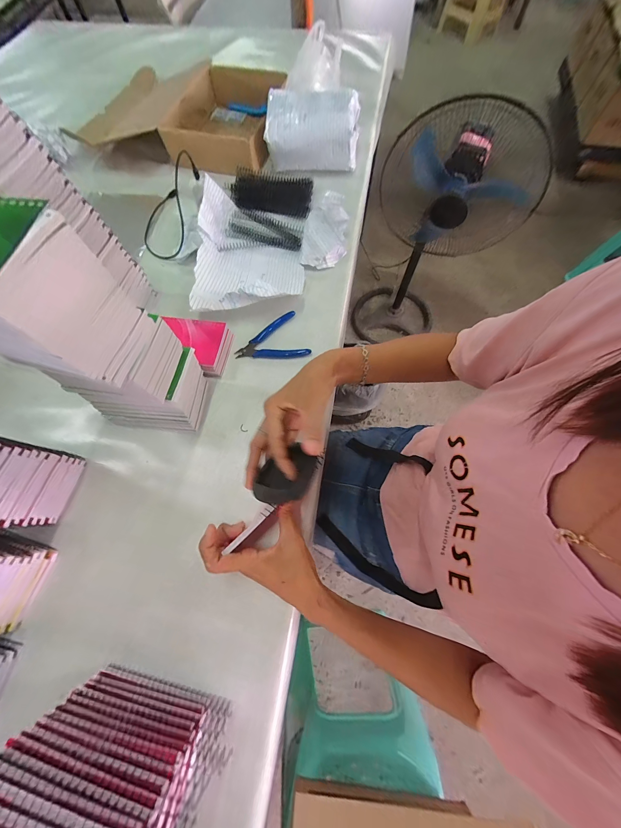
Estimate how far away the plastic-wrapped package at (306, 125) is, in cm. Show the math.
Edge pixels: (264, 130), (358, 130)
Real span ~ 19.9 cm
Apparent span = 358 - 264 = 94 px
Focal length ~ 280 px
Depth = focal length * real span / apparent span = 280 * 19.9 / 94 = 59.3 cm
